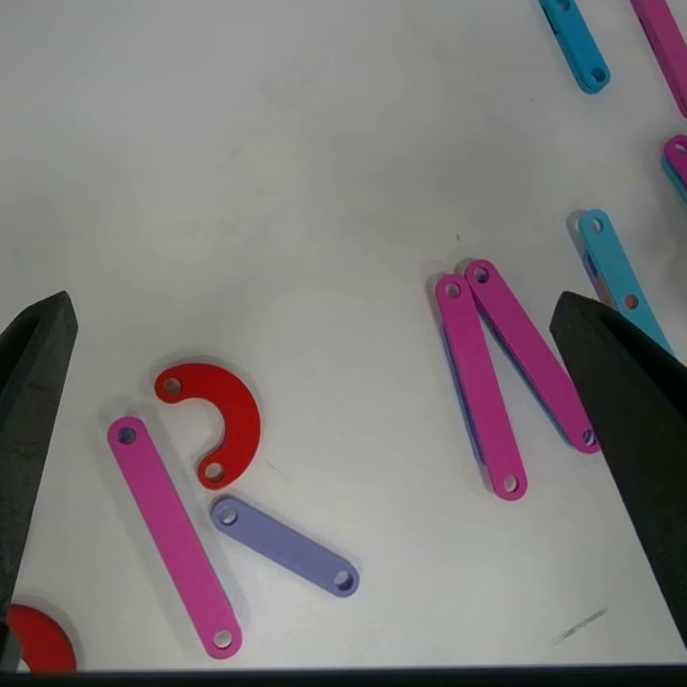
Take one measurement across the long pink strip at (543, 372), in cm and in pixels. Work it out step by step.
True size ≈ 13.0 cm
Endpoints: (472, 263), (596, 452)
Size in the image = √((596 - 472)² + (452 - 263)²) = 226 px
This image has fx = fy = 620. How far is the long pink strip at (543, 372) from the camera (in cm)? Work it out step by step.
Depth = focal length · true size / size in the image = 620 · 13.0 / 226 = 35.7 cm
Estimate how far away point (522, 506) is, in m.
0.350
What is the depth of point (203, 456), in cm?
32.7
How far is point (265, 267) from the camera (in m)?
0.344
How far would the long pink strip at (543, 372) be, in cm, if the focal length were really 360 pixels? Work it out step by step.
Depth = focal length · true size / size in the image = 360 · 13.0 / 226 = 20.7 cm
